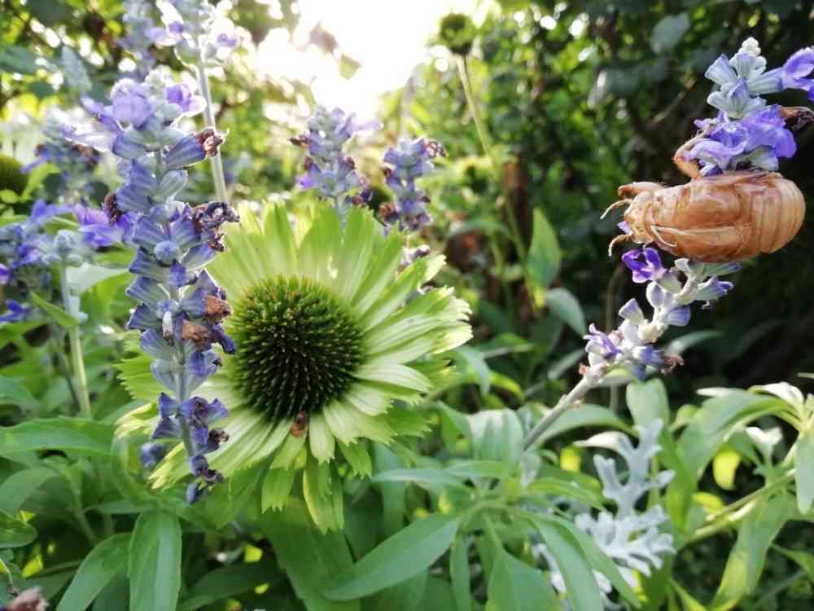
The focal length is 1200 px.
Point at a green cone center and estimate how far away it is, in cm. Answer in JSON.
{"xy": [292, 346], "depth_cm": 31.2}
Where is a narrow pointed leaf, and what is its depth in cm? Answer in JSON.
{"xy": [396, 557], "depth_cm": 27.9}
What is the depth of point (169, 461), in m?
0.276
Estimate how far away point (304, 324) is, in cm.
31.4
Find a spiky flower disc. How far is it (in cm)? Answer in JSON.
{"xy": [317, 350], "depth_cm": 31.0}
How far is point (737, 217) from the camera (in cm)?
24.8
